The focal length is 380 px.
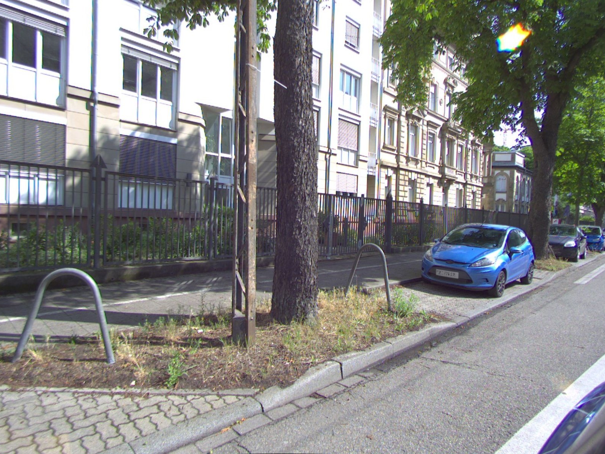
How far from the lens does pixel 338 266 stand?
395 inches

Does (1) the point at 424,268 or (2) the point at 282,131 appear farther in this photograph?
(1) the point at 424,268

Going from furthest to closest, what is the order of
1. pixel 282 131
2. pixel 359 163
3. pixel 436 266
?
pixel 359 163 > pixel 436 266 > pixel 282 131

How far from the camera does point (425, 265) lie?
859cm

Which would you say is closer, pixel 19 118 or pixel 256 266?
pixel 256 266

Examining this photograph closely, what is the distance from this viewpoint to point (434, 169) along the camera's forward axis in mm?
30354

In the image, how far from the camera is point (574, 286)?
963cm

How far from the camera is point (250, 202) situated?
3.79m

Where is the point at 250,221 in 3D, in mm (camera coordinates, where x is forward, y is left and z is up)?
(3810, 537, 49)

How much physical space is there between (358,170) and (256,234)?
19.6 meters

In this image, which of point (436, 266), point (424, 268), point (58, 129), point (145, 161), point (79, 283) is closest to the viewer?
point (79, 283)

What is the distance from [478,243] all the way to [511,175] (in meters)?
42.8

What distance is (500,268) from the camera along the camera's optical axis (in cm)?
801

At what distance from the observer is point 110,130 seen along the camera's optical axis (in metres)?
12.2

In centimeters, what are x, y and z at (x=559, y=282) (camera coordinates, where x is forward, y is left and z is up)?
(1026, -674, -139)

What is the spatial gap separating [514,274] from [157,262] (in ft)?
25.7

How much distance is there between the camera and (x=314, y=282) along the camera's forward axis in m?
7.73

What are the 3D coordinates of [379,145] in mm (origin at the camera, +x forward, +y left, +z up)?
(24392, -4927, 5068)

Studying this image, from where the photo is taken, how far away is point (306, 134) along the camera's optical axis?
177 inches

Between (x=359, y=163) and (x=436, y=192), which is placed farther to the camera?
(x=436, y=192)

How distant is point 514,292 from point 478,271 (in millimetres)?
1352

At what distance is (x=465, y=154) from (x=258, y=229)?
3497cm

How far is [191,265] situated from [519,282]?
8.28 m
